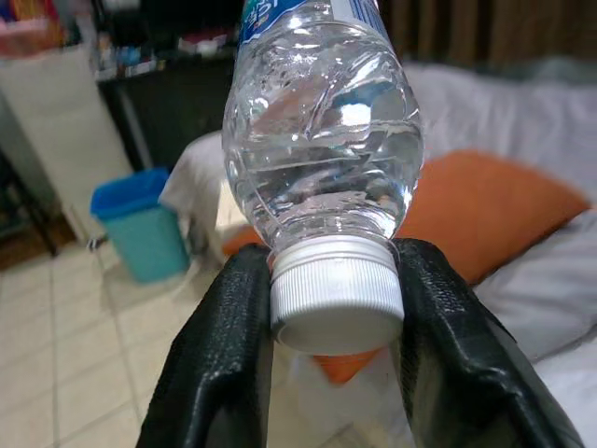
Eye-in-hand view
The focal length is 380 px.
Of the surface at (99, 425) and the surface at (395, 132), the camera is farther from the surface at (99, 425).
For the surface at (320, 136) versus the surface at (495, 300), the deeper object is the surface at (495, 300).
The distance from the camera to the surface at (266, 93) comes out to eleven centimetres.
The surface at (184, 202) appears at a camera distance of one hundred twelve centimetres.
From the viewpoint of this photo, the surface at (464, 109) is ninety-eight centimetres away.
